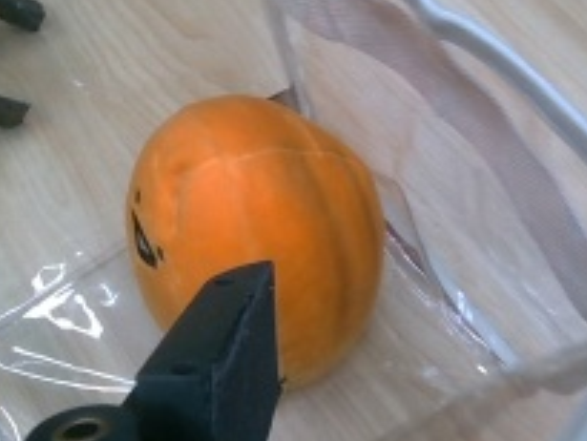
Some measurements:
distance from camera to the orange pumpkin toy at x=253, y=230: 234 millimeters
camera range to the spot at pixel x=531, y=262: 341 millimeters
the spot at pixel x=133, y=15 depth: 440 millimeters
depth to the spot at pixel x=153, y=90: 416 millimeters
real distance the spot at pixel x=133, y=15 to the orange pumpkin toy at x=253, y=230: 264 millimeters
